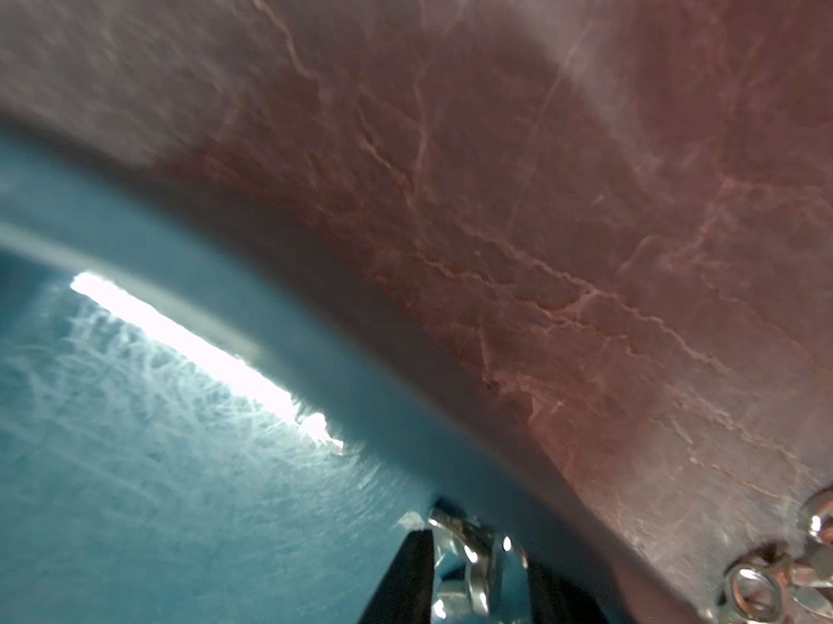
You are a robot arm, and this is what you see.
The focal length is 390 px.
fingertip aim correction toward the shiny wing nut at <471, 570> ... Left: 0 cm, then down: 2 cm.
